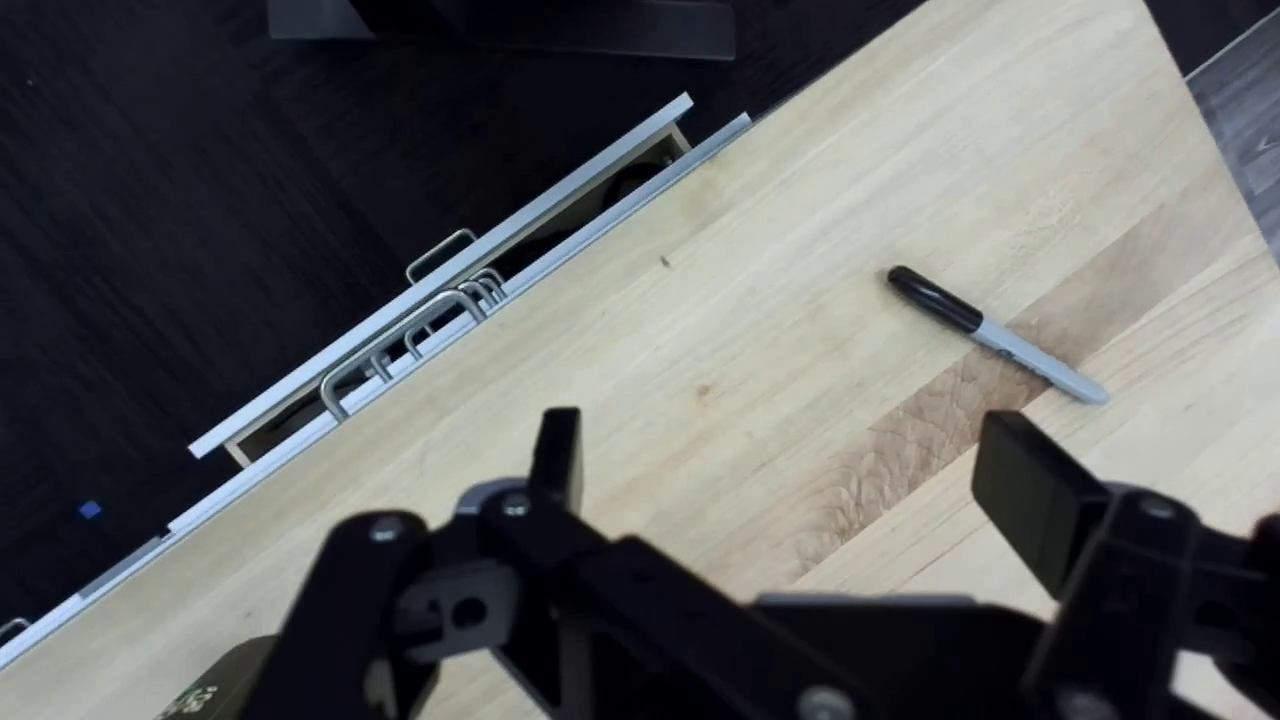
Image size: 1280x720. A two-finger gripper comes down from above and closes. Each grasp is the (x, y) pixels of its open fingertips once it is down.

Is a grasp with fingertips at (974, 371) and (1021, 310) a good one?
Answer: Yes

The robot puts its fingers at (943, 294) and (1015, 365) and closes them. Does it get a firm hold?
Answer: No

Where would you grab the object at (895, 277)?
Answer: [[979, 368], [1012, 311]]

